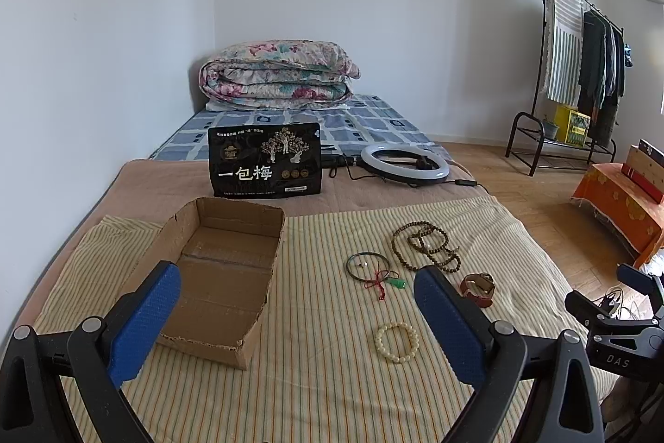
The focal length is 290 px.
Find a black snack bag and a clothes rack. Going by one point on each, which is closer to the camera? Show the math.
Black snack bag: at (261, 161), depth ≈ 59.1 cm
Clothes rack: at (536, 135), depth ≈ 144.3 cm
Depths: 59.1 < 144.3
Closer: black snack bag
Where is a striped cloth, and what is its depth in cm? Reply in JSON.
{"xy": [317, 393], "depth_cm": 25.2}
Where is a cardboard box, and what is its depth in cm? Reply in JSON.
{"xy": [222, 244], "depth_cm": 45.9}
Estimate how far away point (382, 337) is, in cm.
31.4
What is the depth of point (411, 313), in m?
0.341
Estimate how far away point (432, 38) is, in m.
1.565
